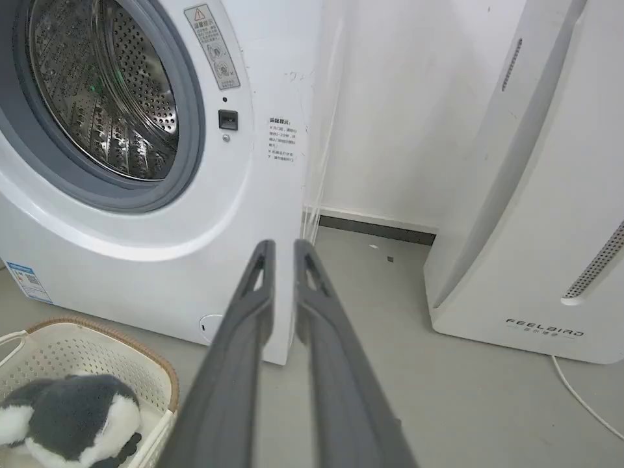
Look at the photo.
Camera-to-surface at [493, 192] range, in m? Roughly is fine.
The depth is 0.56 m.
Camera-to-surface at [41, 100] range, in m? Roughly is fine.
The depth is 0.47 m.
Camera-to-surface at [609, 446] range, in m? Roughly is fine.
The depth is 0.60 m.
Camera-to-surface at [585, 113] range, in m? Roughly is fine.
The depth is 0.43 m.
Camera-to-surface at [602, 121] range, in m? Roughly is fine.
The depth is 0.43 m.
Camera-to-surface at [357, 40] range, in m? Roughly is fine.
The depth is 0.72 m.
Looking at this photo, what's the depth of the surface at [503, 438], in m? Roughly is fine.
Approximately 0.59 m.
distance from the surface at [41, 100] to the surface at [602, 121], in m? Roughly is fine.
My estimate is 0.82 m.
